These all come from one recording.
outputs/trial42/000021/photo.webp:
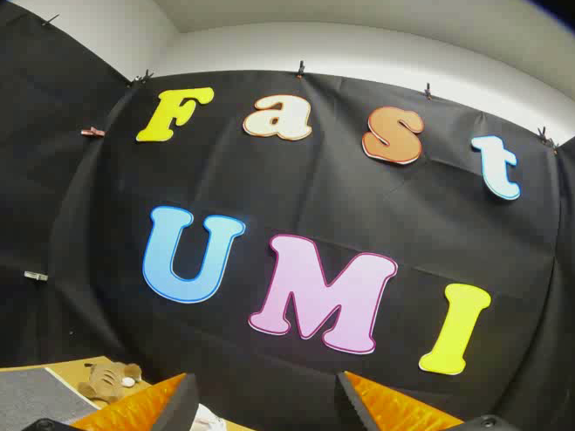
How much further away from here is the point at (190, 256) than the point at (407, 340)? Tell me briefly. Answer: Approximately 182 mm.
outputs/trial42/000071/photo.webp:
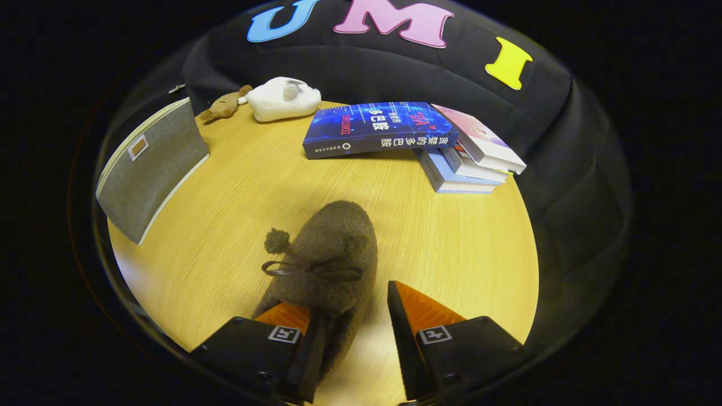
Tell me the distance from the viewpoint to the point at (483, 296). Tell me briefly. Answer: I'd estimate 200 mm.
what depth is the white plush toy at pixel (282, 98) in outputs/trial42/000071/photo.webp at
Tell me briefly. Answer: Close to 313 mm.
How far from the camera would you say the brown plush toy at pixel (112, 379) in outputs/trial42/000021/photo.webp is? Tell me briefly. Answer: Roughly 542 mm.
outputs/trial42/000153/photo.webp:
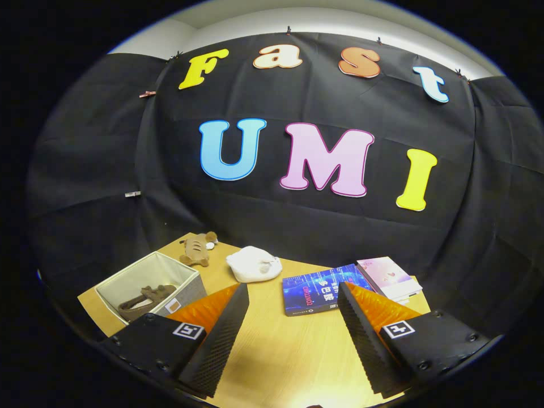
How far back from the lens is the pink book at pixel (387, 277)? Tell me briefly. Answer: The pink book at pixel (387, 277) sits about 484 mm away.
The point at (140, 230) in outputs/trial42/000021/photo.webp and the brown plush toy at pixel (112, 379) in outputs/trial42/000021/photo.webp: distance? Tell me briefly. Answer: ~584 mm
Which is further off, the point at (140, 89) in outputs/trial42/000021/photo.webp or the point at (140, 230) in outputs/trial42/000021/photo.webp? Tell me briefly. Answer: The point at (140, 89) in outputs/trial42/000021/photo.webp is further.
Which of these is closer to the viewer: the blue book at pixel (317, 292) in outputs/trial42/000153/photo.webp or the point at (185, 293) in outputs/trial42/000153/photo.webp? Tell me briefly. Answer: The point at (185, 293) in outputs/trial42/000153/photo.webp is the nearer one.
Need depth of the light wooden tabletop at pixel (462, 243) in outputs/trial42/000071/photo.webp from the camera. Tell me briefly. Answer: Around 251 mm.
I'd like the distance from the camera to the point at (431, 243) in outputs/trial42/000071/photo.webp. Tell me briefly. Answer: Somewhere near 245 mm.
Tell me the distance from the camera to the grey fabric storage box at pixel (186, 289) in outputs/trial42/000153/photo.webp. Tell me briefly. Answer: 363 mm, roughly.
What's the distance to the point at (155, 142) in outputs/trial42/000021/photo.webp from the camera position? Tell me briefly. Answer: 1058 mm or so.
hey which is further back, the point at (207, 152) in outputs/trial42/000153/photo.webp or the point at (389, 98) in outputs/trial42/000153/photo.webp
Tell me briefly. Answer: That would be the point at (207, 152) in outputs/trial42/000153/photo.webp.
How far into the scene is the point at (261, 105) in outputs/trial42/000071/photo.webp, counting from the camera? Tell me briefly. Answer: The point at (261, 105) in outputs/trial42/000071/photo.webp sits about 309 mm away.
